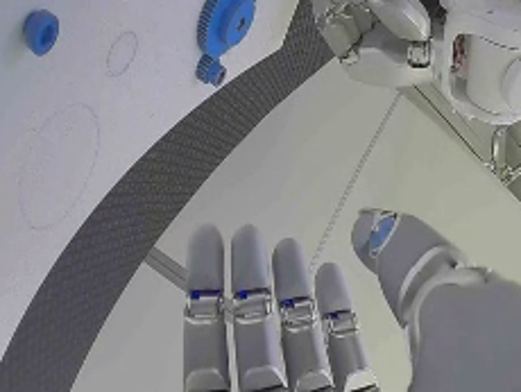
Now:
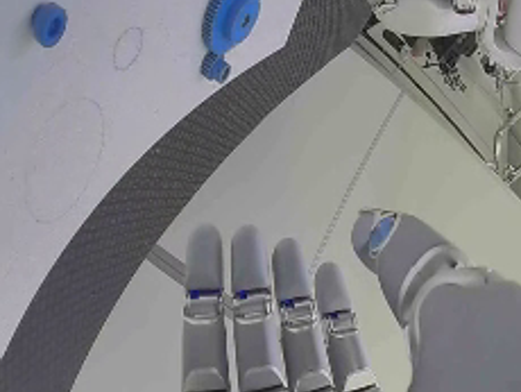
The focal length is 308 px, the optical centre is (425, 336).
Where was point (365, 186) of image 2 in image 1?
[364, 186]
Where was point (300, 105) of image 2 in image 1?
[297, 106]
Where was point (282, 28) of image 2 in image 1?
[277, 30]
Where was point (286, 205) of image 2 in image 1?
[284, 206]
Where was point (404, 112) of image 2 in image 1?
[401, 112]
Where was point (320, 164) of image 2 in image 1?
[318, 165]
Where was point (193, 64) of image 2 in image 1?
[188, 68]
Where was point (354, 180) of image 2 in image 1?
[352, 181]
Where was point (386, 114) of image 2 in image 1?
[383, 114]
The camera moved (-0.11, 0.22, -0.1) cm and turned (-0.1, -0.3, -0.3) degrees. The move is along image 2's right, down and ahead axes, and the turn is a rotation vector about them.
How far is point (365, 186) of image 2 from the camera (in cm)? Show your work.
In image 1: (364, 186)
Lens distortion: too large to triangulate
Estimated depth ≈ 136.8 cm
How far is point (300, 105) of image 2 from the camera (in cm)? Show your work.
In image 1: (297, 106)
Lens distortion: too large to triangulate
Estimated depth ≈ 107.9 cm
